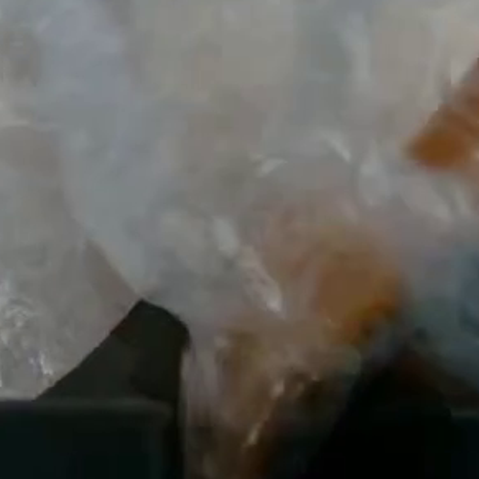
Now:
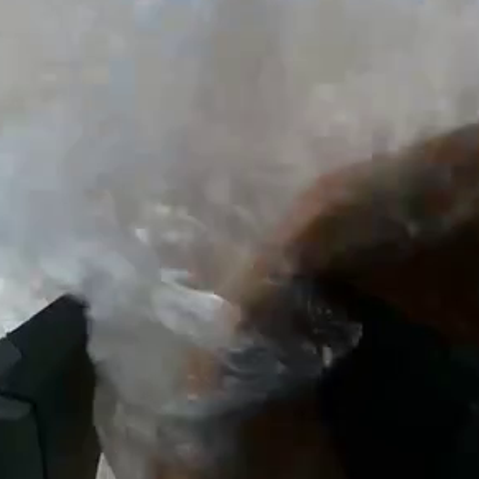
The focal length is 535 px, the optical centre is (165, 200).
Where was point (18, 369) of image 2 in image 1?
on the gripper
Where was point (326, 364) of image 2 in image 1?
on the gripper
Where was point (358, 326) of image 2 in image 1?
on the gripper
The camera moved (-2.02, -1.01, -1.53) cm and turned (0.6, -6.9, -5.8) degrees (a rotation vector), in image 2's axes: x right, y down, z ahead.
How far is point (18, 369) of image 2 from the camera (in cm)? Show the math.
Same point in image 1: it moves with the camera, so can't triangulate
Estimated depth ≈ 6.4 cm
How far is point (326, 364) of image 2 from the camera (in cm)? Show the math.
Same point in image 1: it moves with the camera, so can't triangulate
Estimated depth ≈ 9.1 cm
